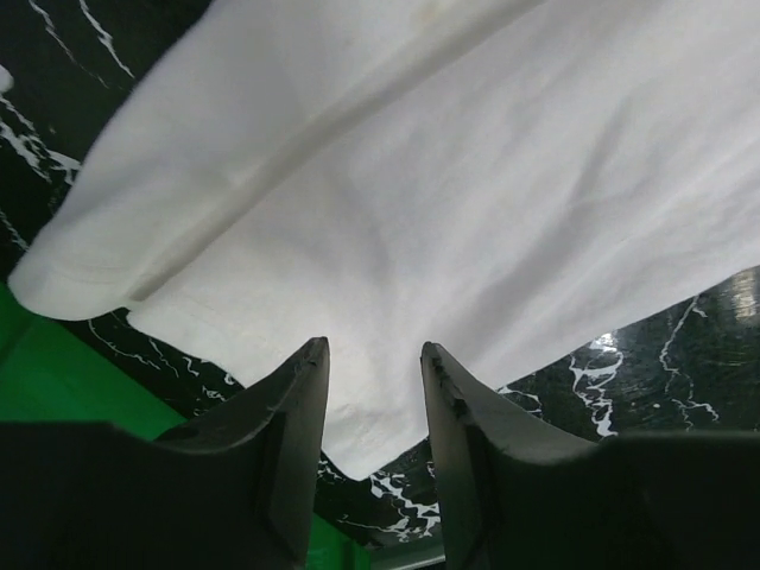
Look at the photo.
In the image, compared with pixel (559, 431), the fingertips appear higher.
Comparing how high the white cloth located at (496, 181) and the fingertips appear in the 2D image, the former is higher.
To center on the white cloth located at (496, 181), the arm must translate right.
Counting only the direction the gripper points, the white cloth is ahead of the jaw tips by 4.7cm.
